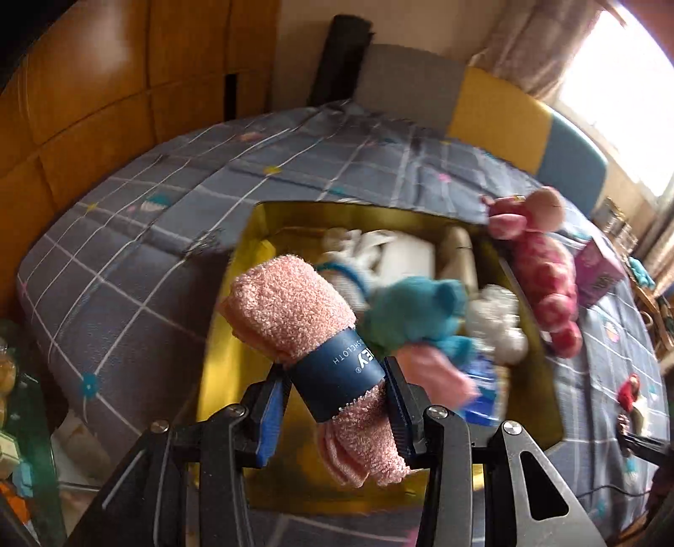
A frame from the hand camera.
How far off is the rolled pink washcloth at (295,312) from whoever took this picture? Roughly is fine.

Its depth is about 11 cm.

Where along the depth axis is the yellow box at (223,362), counting from the camera? Roughly is fine.

18 cm.

Depth estimate for the bed at (127,236), please. Roughly is fine.

The bed at (127,236) sits about 27 cm away.

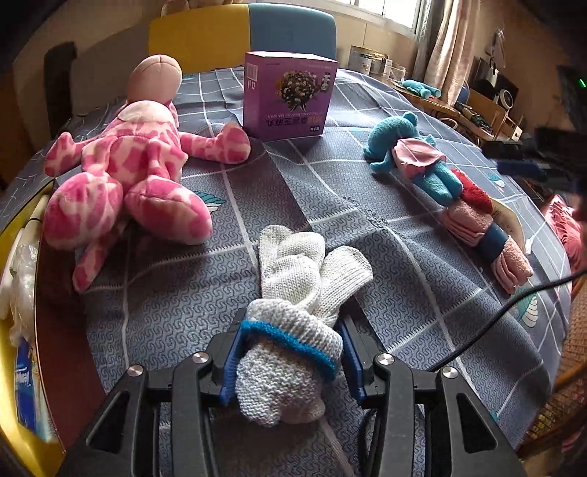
How far off is pixel (299,370) from whoever took this picture? Roughly is fine.

Its depth is about 8 cm.

Where along the depth axis is the purple box at (289,95), counting from the camera? Roughly is fine.

22 cm.

Depth estimate for the pink spotted plush at (121,172), please. Roughly is fine.

The pink spotted plush at (121,172) sits about 12 cm away.

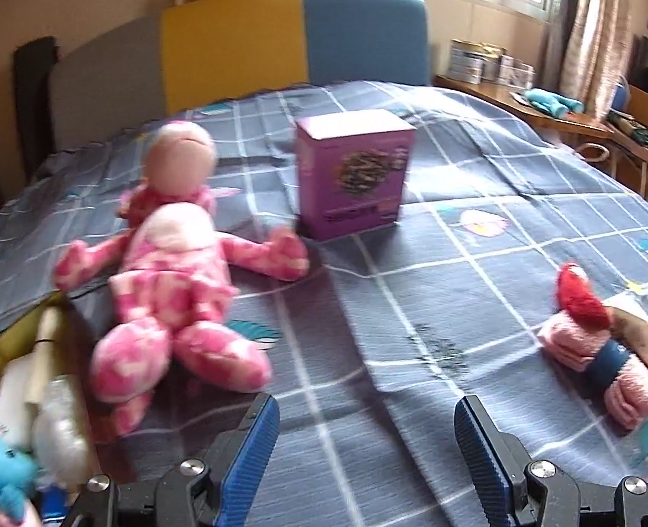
How far off is pixel (497,53) from whoever took this picture? Roughly is fine.

Its depth is about 109 cm.

Where along the depth axis is the purple carton at (353,173), counting from the camera? Roughly is fine.

31 cm.

Depth estimate for the pink spotted plush doll at (170,278), please. Roughly is fine.

The pink spotted plush doll at (170,278) sits about 21 cm away.

